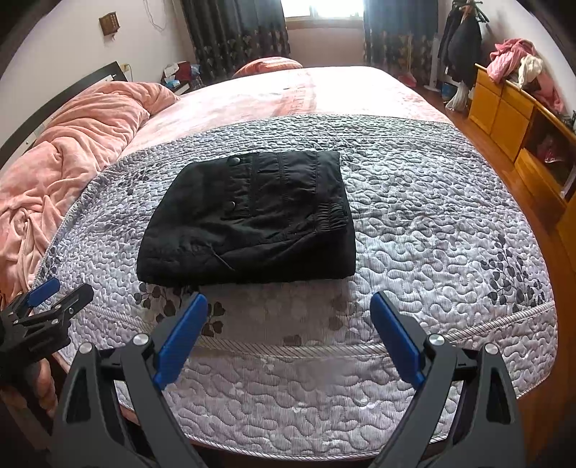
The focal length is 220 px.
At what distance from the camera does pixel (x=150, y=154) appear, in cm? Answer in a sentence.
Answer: The range from the camera to pixel (x=150, y=154) is 59.2 centimeters.
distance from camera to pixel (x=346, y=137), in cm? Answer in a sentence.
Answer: Looking through the camera, pixel (x=346, y=137) is about 48.5 centimeters away.
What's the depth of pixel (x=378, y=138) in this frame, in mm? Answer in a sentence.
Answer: In camera coordinates, pixel (x=378, y=138) has a depth of 474 millimeters.
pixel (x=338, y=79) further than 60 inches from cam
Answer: no
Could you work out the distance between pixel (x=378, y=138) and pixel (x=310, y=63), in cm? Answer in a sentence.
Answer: The distance separating pixel (x=378, y=138) and pixel (x=310, y=63) is roughly 288.3 centimeters.
